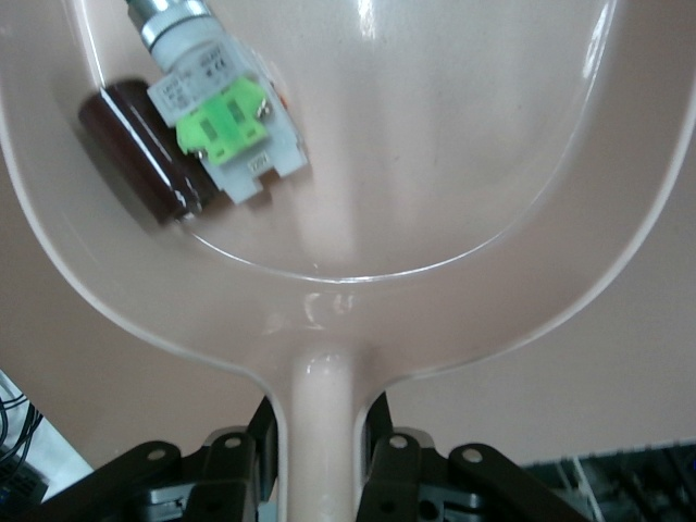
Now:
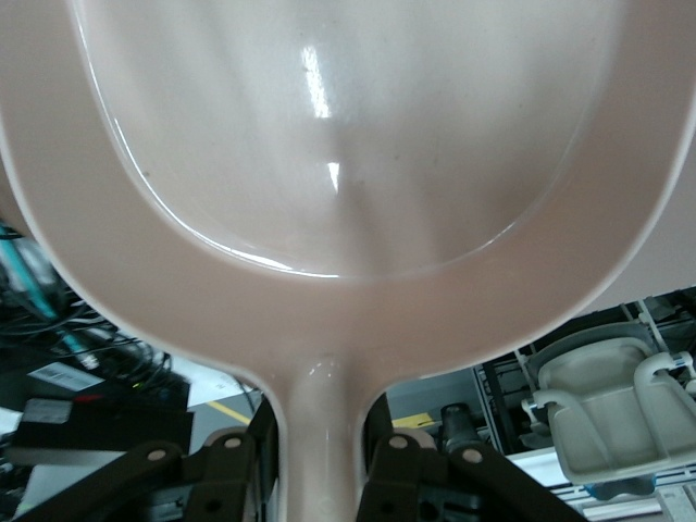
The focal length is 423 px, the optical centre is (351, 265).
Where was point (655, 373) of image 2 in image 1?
out of view
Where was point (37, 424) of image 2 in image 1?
out of view
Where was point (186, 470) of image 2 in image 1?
on the gripper
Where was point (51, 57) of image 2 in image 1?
out of view
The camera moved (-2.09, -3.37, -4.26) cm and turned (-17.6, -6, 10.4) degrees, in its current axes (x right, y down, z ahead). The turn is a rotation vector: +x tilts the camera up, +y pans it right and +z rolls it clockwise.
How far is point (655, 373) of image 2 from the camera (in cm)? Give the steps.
In image 1: out of view, so can't triangulate
Depth by eye ≈ 135.0 cm
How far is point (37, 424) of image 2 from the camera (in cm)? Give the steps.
In image 1: out of view, so can't triangulate
Depth by eye ≈ 56.0 cm
